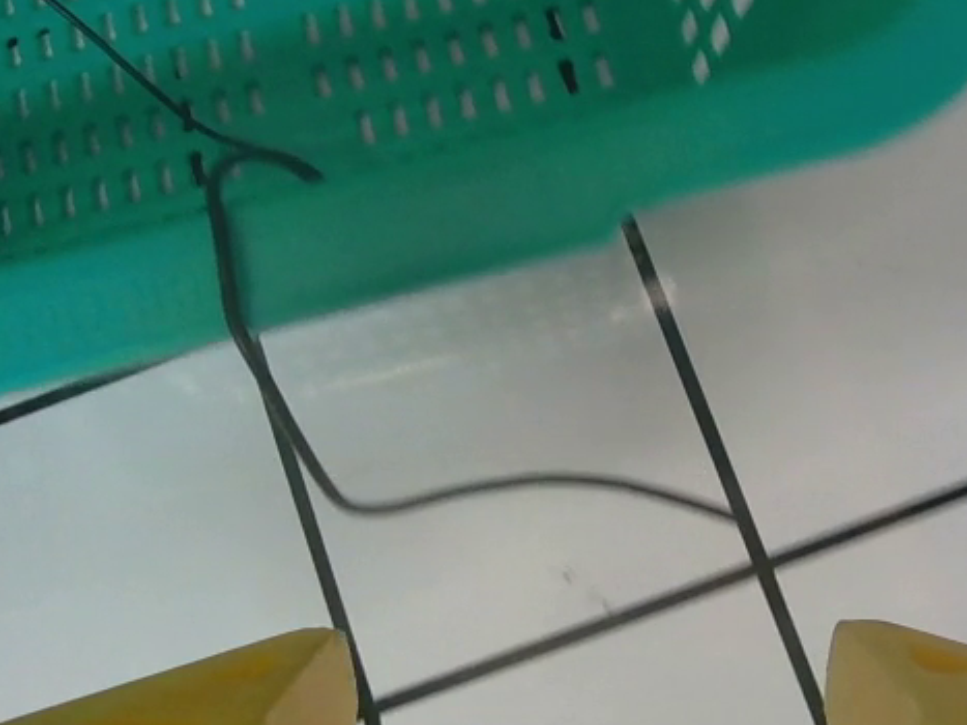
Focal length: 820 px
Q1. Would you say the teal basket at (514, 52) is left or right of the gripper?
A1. Left, I think.

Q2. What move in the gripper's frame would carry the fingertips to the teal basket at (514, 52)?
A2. The gripper should go 1.7 cm to the left, 5.1 cm up and 15.5 cm forward.

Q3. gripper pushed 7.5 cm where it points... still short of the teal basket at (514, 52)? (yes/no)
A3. yes

